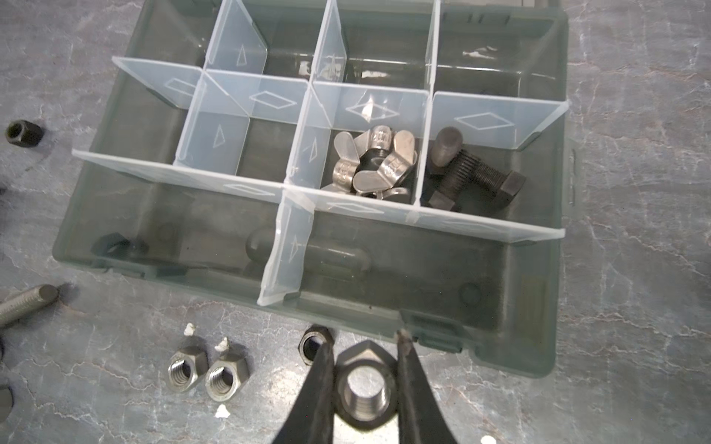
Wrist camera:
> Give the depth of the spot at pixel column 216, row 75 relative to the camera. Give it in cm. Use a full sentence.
From the look of it, the spot at pixel column 216, row 75 is 16.1cm from the camera.
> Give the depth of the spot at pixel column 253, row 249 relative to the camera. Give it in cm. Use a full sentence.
From the look of it, the spot at pixel column 253, row 249 is 19.4cm from the camera.
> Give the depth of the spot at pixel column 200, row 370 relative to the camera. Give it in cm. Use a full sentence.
From the look of it, the spot at pixel column 200, row 370 is 17.5cm from the camera.
